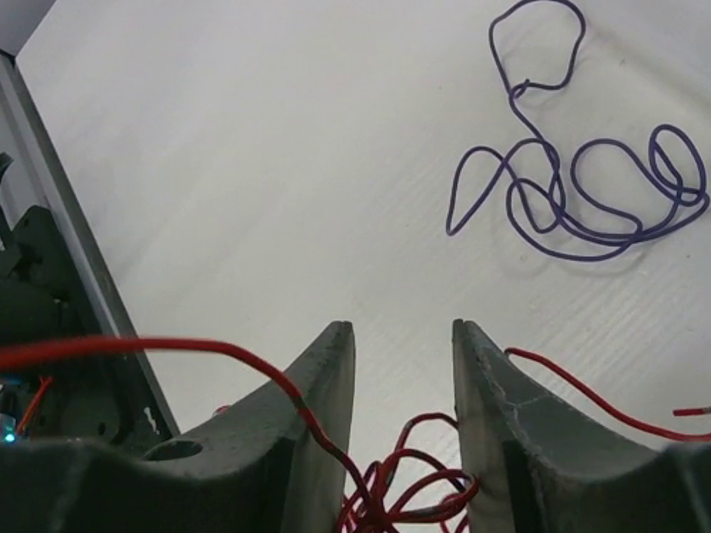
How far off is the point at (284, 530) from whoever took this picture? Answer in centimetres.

Approx. 7.2 cm

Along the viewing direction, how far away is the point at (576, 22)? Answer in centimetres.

Approx. 25.0 cm

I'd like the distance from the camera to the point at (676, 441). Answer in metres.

Approx. 0.192 m

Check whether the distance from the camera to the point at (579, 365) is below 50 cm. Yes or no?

Yes

